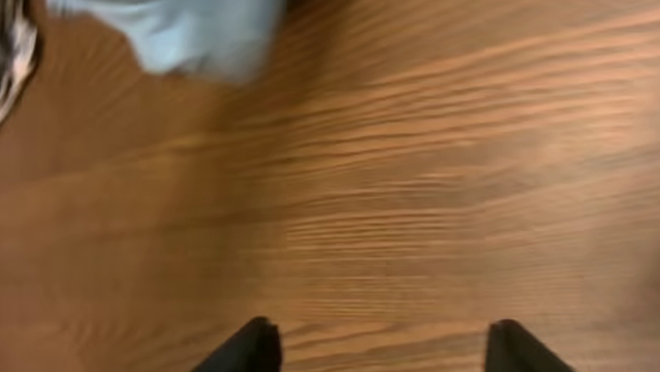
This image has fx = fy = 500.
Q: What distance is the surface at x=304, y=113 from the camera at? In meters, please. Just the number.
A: 0.38
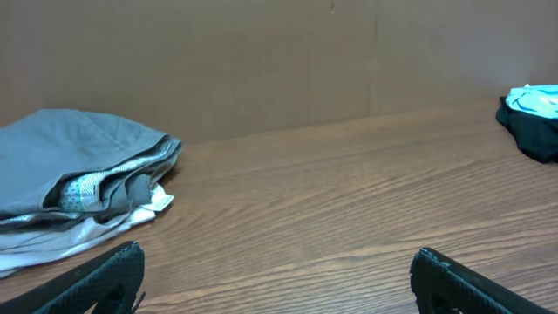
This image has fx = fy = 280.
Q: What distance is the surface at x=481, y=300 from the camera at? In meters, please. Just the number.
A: 0.06
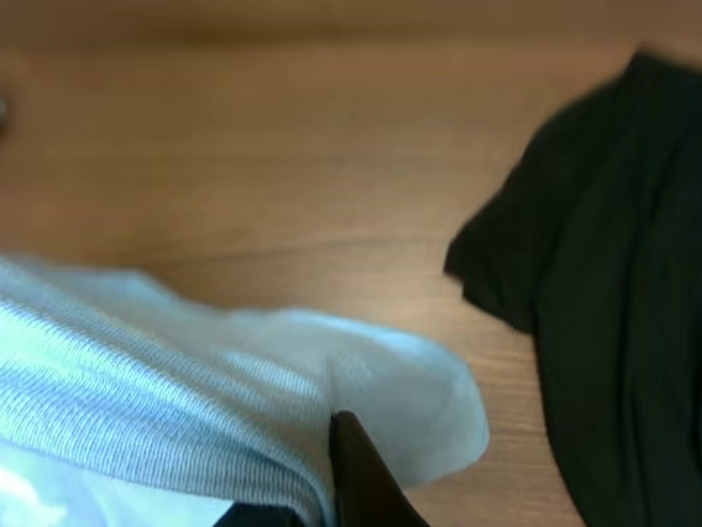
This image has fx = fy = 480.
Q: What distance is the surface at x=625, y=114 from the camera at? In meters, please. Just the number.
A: 0.52
